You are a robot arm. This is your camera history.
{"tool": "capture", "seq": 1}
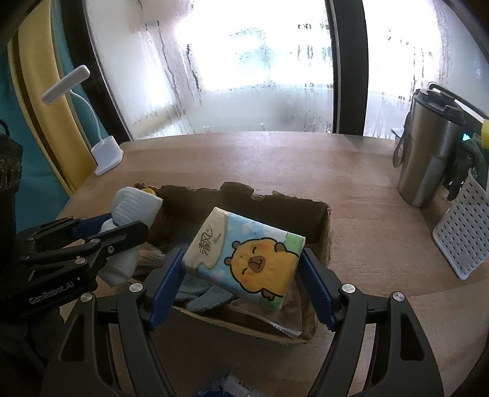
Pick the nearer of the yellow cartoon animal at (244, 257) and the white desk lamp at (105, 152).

the yellow cartoon animal

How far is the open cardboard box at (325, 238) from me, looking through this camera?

approx. 6 inches

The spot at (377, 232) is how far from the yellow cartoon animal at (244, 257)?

approx. 8 inches

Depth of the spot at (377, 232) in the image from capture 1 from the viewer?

approx. 8 inches

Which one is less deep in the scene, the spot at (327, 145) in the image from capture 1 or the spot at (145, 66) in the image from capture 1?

the spot at (327, 145) in the image from capture 1

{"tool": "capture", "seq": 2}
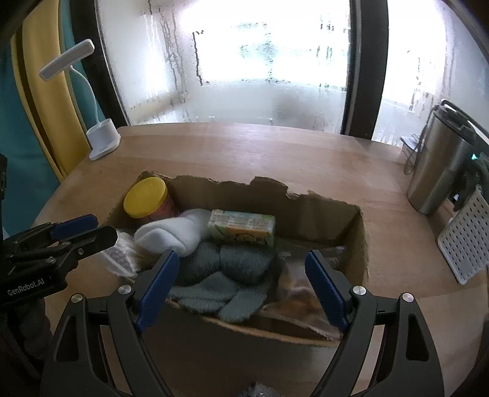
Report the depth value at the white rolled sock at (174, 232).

approx. 6 inches

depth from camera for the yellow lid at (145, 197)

approx. 7 inches

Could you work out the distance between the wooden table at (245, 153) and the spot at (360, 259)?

approx. 11 inches

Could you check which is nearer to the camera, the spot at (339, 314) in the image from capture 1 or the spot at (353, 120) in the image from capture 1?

the spot at (339, 314) in the image from capture 1

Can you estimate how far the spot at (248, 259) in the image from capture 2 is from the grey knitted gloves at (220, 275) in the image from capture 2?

approx. 1 inch

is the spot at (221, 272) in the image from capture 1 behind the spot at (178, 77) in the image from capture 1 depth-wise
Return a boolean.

false

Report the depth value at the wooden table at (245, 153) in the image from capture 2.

approx. 13 inches

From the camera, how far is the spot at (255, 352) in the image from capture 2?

approx. 5 inches

